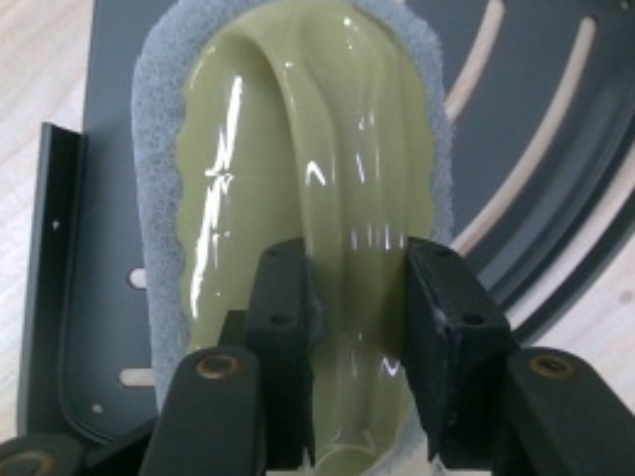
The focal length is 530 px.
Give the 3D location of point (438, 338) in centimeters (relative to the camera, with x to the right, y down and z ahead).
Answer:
(1.8, 1.5, 8.0)

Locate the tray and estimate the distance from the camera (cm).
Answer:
(570, 91), 22.2 cm

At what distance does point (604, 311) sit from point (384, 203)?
0.18m

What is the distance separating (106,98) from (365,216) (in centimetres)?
13.9

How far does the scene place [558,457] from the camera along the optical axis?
57 mm

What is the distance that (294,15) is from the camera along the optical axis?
0.10 meters

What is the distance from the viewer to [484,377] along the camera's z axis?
7.7cm

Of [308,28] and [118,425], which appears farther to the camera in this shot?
[118,425]

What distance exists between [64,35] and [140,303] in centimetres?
10.4

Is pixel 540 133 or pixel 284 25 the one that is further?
pixel 540 133

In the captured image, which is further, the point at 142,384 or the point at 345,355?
the point at 142,384

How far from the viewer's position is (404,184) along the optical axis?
0.337 ft

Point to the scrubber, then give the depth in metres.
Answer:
(301, 113), 0.094 metres

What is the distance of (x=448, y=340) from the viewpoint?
3.01 inches

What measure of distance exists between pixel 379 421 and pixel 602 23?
19.8 centimetres

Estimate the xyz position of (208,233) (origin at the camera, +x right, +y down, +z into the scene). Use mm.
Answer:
(-24, -1, 118)

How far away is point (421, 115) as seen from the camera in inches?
4.54

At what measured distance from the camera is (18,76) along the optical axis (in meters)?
0.19

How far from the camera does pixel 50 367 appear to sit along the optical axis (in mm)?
185
